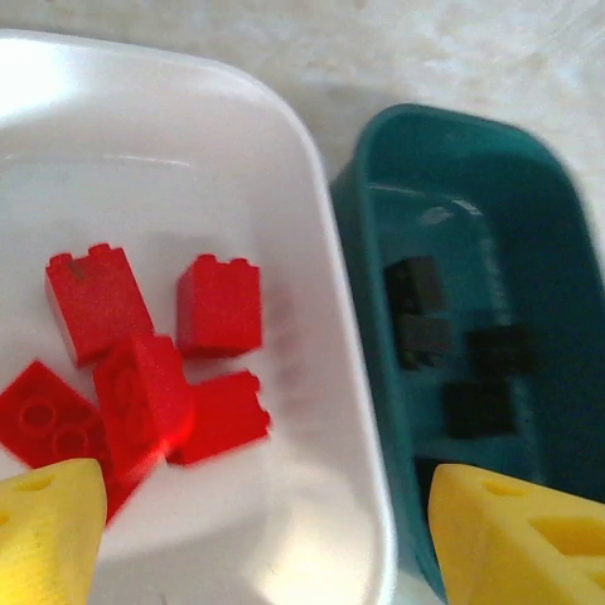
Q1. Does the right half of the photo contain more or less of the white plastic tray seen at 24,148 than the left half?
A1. less

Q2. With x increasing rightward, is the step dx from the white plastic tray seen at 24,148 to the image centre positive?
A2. yes

